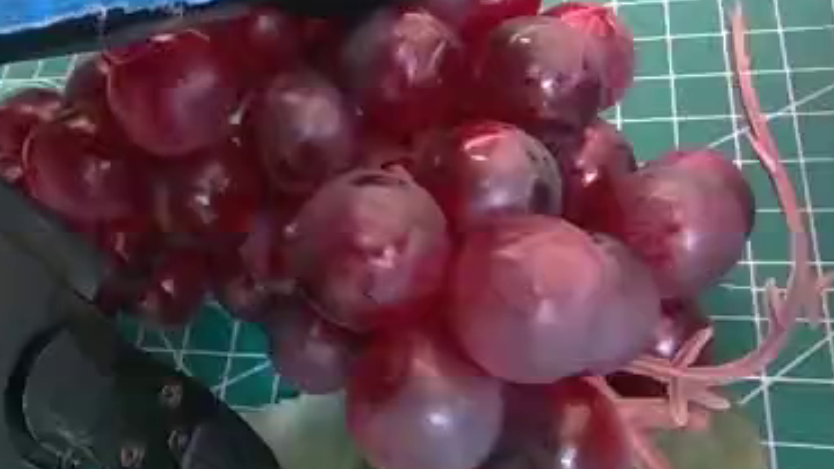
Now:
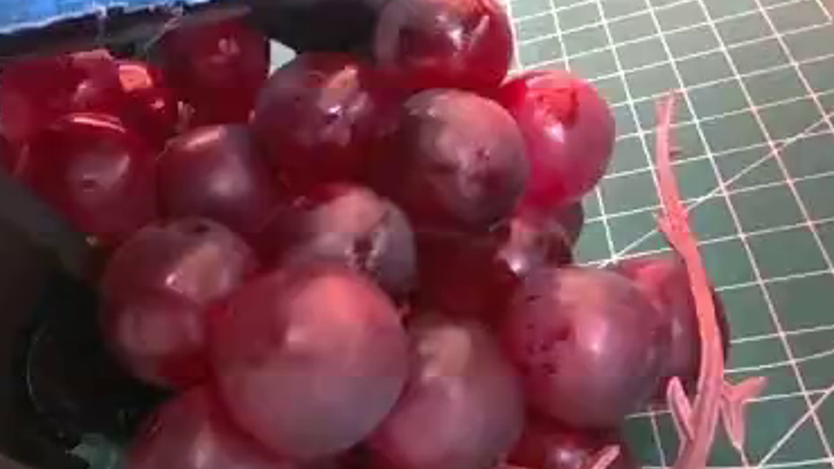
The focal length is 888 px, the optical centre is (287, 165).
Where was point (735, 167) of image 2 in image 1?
[813, 90]
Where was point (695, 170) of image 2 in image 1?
[774, 85]
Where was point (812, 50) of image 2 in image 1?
out of view
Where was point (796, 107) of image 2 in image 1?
out of view
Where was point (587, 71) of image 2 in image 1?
out of view
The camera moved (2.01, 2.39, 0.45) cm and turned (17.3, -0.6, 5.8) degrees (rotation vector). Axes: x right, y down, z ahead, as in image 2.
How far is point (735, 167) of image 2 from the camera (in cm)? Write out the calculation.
In image 1: (813, 90)
Lens distortion: small
Without the rotation = (813, 90) rotated by (-17.3, 0.6, -5.8) degrees = (835, 306)
Shift in y = 306 − 167 = 139 px
Pixels from centre = 306 − 165 = 141 px
Depth = (focal length × move down − pixels from centre × move ahead) ÷ shift = (888 × 2.39 − 141 × 0.45) ÷ 139 = (2122.32 − 63.45) ÷ 139 = 2058.87 ÷ 139 = 14.8 cm
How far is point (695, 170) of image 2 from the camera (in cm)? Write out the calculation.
In image 1: (774, 85)
Lens distortion: small
Without the rotation = (774, 85) rotated by (-17.3, 0.6, -5.8) degrees = (794, 305)
Shift in y = 305 − 170 = 135 px
Pixels from centre = 305 − 165 = 140 px
Depth = (focal length × move down − pixels from centre × move ahead) ÷ shift = (888 × 2.39 − 140 × 0.45) ÷ 135 = (2122.32 − 63) ÷ 135 = 2059.32 ÷ 135 = 15.3 cm
